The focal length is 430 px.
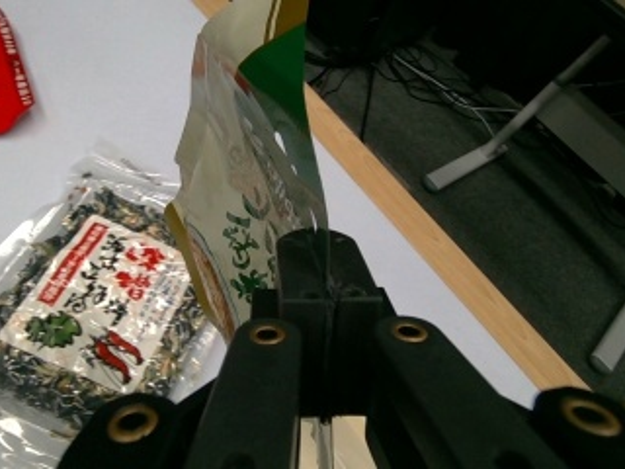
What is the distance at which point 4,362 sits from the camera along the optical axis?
0.869ft

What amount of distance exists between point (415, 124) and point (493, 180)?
378mm

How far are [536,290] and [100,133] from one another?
1.501 metres

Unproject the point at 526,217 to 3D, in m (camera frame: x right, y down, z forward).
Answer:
(0.810, -0.064, 1.688)

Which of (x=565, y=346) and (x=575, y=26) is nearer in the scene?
(x=565, y=346)

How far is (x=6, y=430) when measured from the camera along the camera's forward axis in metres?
0.250

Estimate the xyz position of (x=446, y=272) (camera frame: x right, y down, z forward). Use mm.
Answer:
(148, 43, 489)

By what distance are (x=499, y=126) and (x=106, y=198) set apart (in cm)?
192.3

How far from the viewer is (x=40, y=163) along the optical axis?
0.359m

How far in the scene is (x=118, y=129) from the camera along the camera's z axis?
0.408m

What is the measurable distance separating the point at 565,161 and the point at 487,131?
0.391 m

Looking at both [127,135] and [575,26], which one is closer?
[127,135]

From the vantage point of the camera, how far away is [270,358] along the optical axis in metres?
0.064

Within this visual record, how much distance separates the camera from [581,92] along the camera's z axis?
1.550 metres

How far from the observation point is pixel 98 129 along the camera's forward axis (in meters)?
0.399

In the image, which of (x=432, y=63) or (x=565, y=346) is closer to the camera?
(x=565, y=346)

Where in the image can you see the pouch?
(249, 184)

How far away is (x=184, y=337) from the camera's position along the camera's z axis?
0.319 meters
